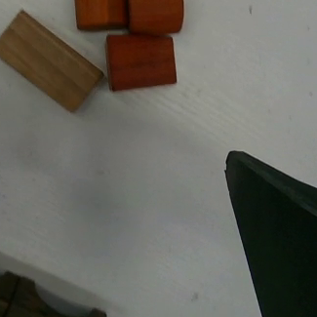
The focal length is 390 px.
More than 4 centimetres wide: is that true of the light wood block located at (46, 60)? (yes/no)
No
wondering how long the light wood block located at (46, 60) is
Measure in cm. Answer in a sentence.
Based on the photo, the length of the light wood block located at (46, 60) is estimated at 5.9 centimetres.
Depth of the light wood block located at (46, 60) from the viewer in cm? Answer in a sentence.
The light wood block located at (46, 60) is at a depth of 21.4 centimetres.
